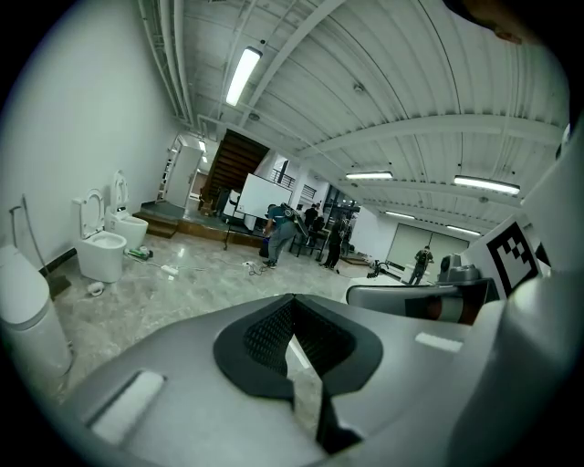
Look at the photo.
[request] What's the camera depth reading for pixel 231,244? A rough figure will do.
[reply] 3.0 m
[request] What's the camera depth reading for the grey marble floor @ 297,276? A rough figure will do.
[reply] 2.5 m
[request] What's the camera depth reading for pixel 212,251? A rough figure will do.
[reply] 2.3 m
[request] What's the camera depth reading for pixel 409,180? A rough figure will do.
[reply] 2.6 m
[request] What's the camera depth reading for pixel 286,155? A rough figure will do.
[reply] 3.3 m
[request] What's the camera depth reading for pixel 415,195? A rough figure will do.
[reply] 3.2 m
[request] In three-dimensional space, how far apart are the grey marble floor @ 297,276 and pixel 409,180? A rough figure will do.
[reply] 3.4 m
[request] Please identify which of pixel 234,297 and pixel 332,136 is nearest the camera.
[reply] pixel 234,297
